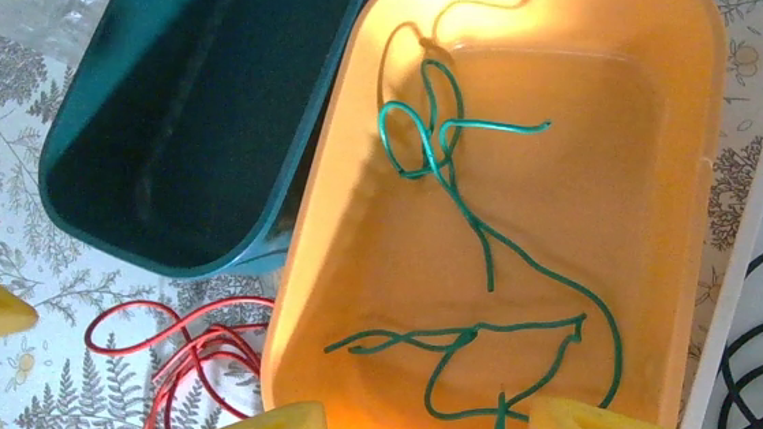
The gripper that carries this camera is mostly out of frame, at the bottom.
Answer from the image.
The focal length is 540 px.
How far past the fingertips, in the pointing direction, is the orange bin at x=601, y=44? ~20.9 centimeters
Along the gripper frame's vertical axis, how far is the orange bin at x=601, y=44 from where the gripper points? 4.0 centimeters up
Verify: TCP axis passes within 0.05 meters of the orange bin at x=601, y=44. no
